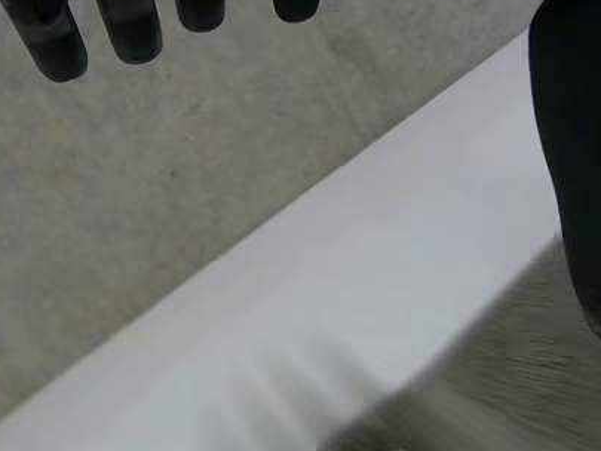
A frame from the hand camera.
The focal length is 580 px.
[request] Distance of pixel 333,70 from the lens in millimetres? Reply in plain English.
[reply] Pixel 333,70 is at a depth of 644 mm.
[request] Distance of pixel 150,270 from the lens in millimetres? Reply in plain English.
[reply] Pixel 150,270 is at a depth of 608 mm.
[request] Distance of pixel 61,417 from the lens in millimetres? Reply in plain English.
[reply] Pixel 61,417 is at a depth of 507 mm.
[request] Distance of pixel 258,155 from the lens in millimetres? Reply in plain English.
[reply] Pixel 258,155 is at a depth of 629 mm.
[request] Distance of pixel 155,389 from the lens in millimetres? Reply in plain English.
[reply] Pixel 155,389 is at a depth of 452 mm.
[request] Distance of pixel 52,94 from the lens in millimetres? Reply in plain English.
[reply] Pixel 52,94 is at a depth of 550 mm.
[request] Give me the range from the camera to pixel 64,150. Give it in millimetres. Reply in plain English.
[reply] Looking through the camera, pixel 64,150 is about 561 mm away.
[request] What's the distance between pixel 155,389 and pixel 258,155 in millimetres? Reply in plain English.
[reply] The distance from pixel 155,389 to pixel 258,155 is 278 mm.
